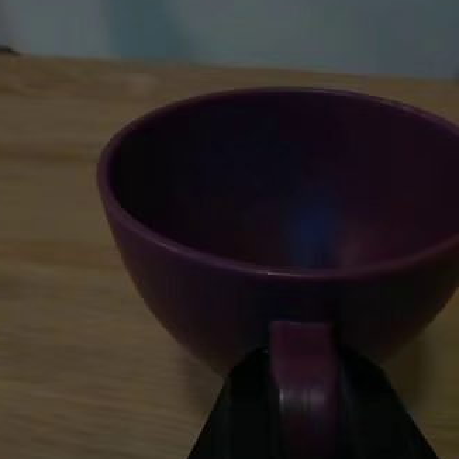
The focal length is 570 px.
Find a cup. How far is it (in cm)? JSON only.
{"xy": [294, 221], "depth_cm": 18.9}
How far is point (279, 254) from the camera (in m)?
0.194
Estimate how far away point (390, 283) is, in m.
0.104
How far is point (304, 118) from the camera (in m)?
0.173
